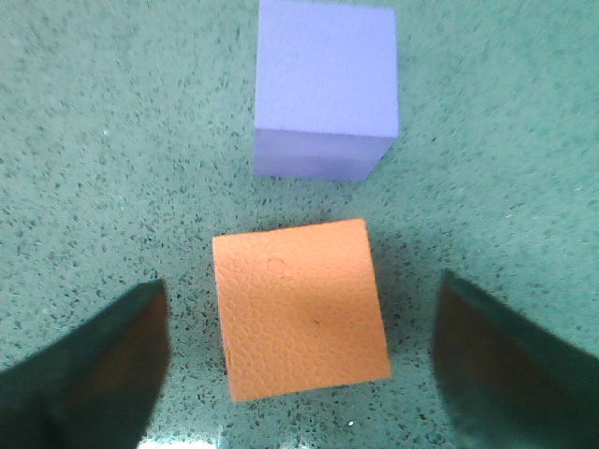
distance from camera to the purple cube at (328,123) (cm): 19.1
the orange cube at (302,326) width across (cm): 5.8
